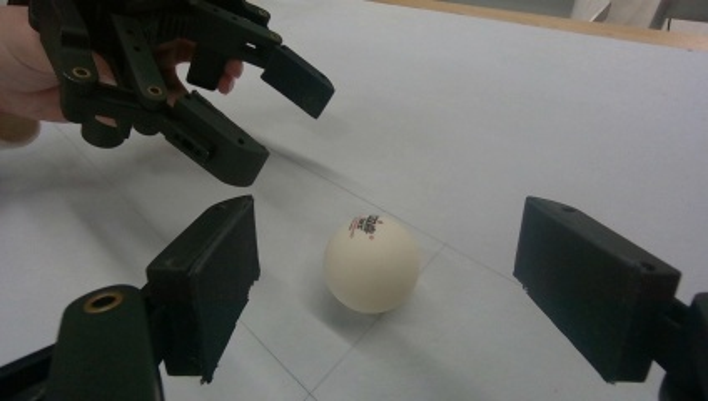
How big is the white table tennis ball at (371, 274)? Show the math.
Actual span ≈ 3.8 cm
Endpoints: (371, 216), (371, 313)
Apparent span = 313 − 216 = 97 px
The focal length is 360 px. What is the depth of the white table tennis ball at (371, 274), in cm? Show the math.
Distance from the camera = focal length × actual span ÷ apparent span = 360 × 3.8 ÷ 97 = 14.1 cm
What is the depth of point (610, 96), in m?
0.266
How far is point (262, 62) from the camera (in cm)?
20.4
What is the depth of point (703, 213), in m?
0.180
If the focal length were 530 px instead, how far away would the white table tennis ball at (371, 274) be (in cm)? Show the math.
Distance from the camera = focal length × actual span ÷ apparent span = 530 × 3.8 ÷ 97 = 20.8 cm
